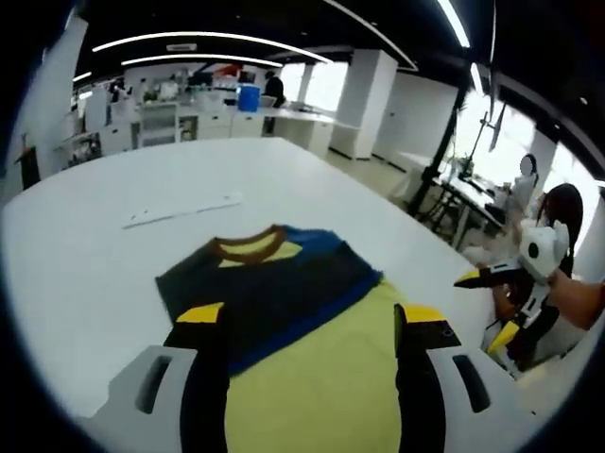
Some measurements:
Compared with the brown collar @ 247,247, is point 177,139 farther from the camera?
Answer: Yes.
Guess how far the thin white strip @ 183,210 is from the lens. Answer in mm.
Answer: I'd say 361 millimeters.
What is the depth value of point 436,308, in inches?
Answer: I'd estimate 11.4 inches.
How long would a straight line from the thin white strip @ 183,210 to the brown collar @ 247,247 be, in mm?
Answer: I get 178 millimeters.
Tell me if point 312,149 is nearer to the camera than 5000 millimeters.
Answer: Yes.
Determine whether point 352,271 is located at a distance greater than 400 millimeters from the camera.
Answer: No.
